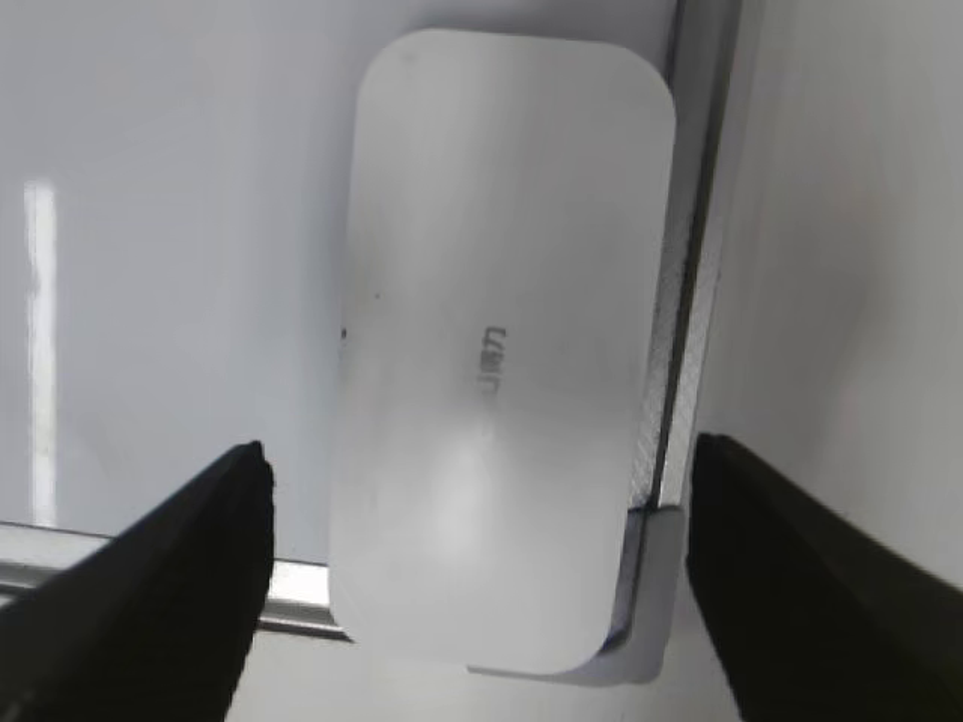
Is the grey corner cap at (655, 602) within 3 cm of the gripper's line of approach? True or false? false
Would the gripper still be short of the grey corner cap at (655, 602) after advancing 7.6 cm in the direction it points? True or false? false
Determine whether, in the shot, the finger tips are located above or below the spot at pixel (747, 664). above
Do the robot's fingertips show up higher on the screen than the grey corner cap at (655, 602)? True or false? true
